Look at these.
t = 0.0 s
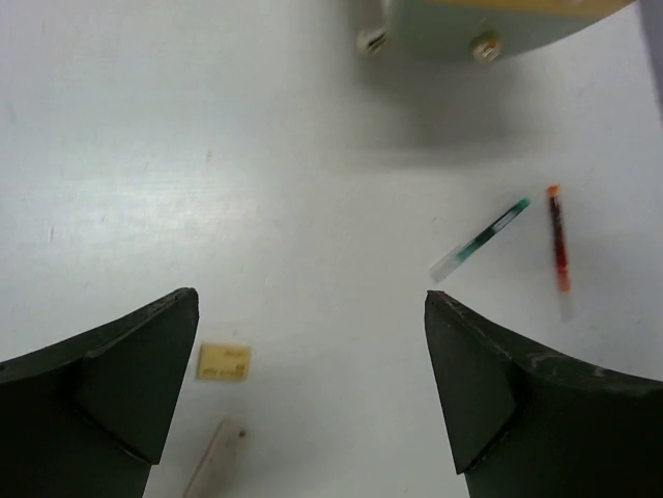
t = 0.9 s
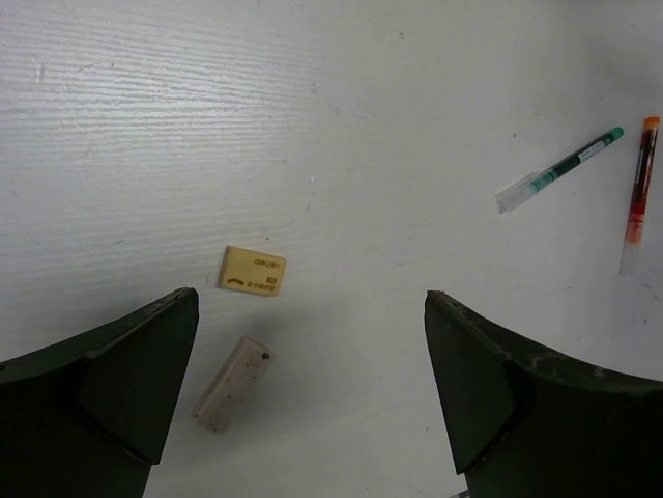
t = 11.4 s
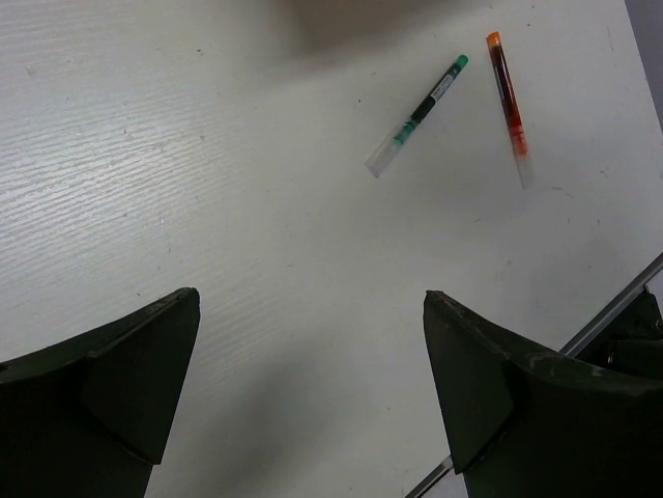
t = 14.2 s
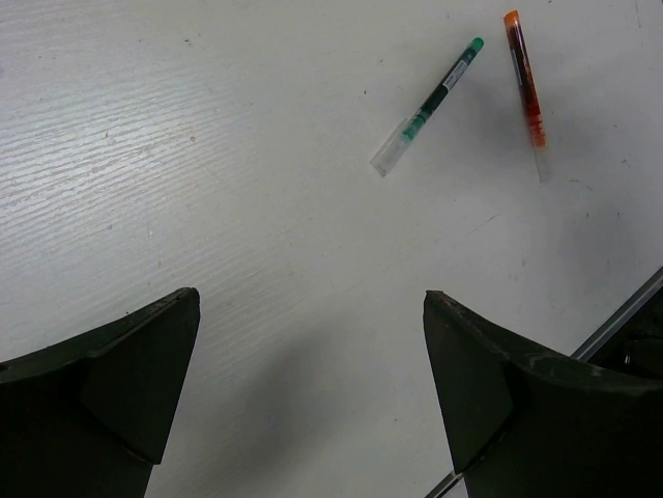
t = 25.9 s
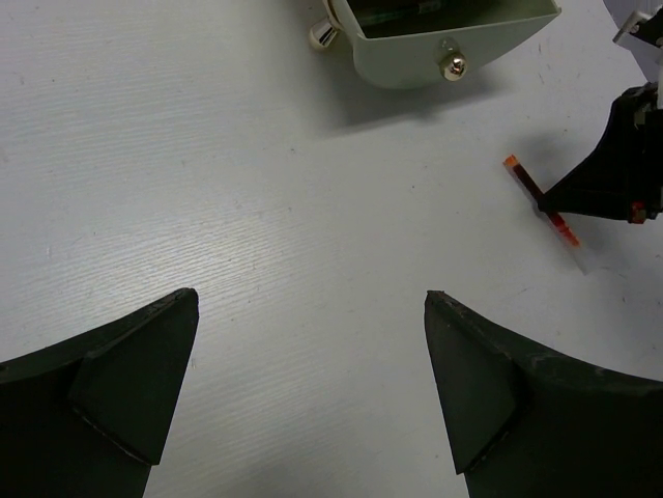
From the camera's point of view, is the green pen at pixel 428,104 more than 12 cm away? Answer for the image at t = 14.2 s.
Yes.
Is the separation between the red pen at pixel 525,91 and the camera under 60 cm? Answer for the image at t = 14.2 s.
Yes.
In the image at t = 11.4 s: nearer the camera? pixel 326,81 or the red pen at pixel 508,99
Pixel 326,81.
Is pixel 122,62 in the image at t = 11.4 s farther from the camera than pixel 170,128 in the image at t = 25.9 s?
No.
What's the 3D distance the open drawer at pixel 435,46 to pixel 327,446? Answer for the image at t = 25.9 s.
Approx. 31.7 cm.
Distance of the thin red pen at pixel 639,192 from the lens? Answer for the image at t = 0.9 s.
Approx. 36.2 cm.
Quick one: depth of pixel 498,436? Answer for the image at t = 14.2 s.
Approx. 8.4 cm.
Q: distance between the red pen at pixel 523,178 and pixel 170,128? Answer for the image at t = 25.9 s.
Approx. 34.1 cm.
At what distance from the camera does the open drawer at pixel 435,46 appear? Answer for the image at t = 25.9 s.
Approx. 32.0 cm.
